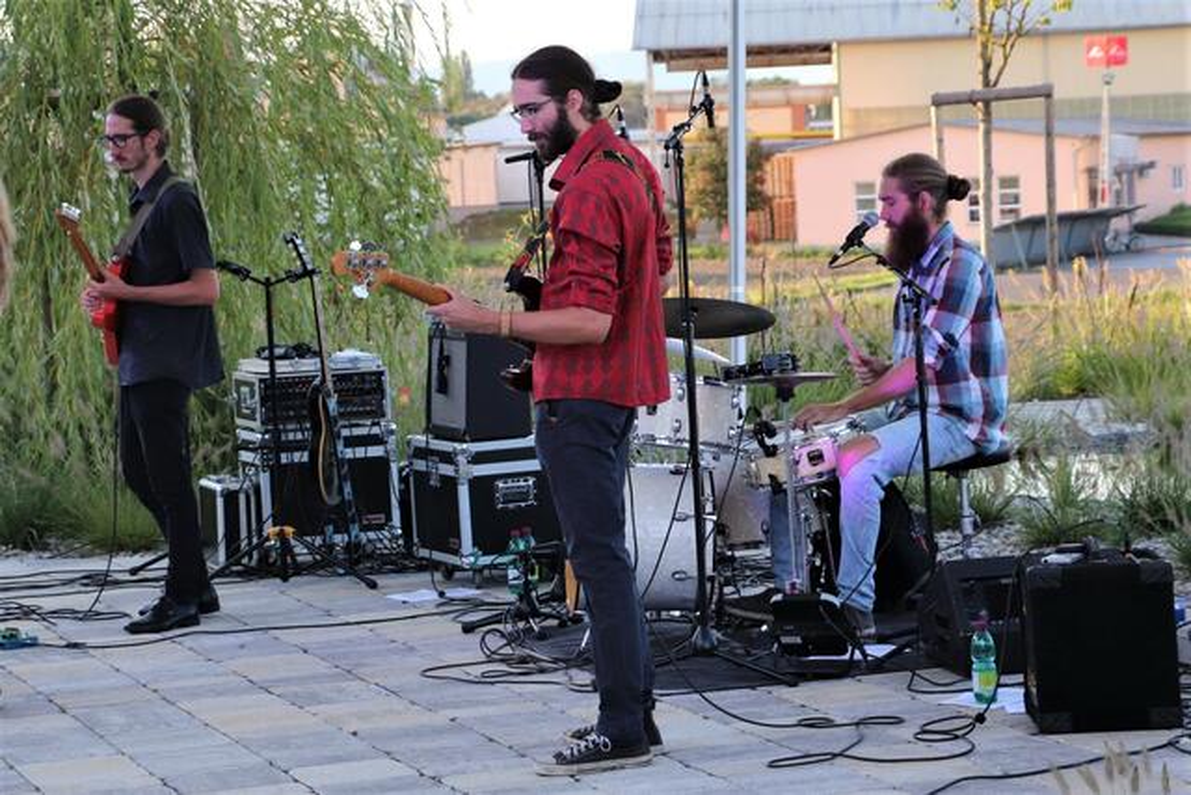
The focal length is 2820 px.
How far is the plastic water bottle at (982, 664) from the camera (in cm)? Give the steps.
Edges: (981, 611), (987, 706)
True span across the line of sight ≈ 25.4 cm
Span in the image = √((987 - 981)² + (706 - 611)²) = 95 px
Depth = focal length × true span / span in the image = 2820 × 25.4 / 95 = 754.0 cm
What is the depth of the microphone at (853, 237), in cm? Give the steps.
Edges: (827, 263), (887, 263)
True span across the line of sight ≈ 17.9 cm
Span in the image = 887 - 827 = 60 px
Depth = focal length × true span / span in the image = 2820 × 17.9 / 60 = 841.3 cm
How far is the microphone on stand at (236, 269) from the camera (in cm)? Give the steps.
Edges: (216, 261), (252, 277)
True span across the line of sight ≈ 14.6 cm
Span in the image = √((252 - 216)² + (277 - 261)²) = 39 px
Depth = focal length × true span / span in the image = 2820 × 14.6 / 39 = 1055.7 cm
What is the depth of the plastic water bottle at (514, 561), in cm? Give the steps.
Edges: (517, 528), (513, 595)
True span across the line of sight ≈ 23.5 cm
Span in the image = √((517 - 513)² + (595 - 528)²) = 67 px
Depth = focal length × true span / span in the image = 2820 × 23.5 / 67 = 989.1 cm
